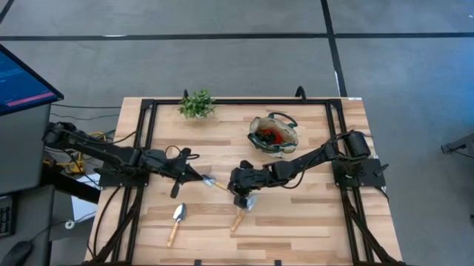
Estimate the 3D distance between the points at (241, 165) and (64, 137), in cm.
61.3
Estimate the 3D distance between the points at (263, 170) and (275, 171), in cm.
4.3
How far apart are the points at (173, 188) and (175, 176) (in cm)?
4.7
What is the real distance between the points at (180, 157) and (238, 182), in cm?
21.7
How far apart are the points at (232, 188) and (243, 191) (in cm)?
5.9
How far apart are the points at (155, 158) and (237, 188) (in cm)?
32.4
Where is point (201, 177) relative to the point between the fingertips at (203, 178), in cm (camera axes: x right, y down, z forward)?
-0.4, -0.4, -0.7
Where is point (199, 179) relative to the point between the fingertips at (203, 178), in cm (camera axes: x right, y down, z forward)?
-1.2, 0.0, -1.2
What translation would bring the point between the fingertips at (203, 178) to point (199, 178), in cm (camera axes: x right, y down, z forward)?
-1.2, -0.3, -1.3
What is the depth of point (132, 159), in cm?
79.5
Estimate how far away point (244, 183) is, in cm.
77.6
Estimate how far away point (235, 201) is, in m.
0.84
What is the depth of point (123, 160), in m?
0.78
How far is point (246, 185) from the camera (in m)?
0.77
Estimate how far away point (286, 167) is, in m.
0.77
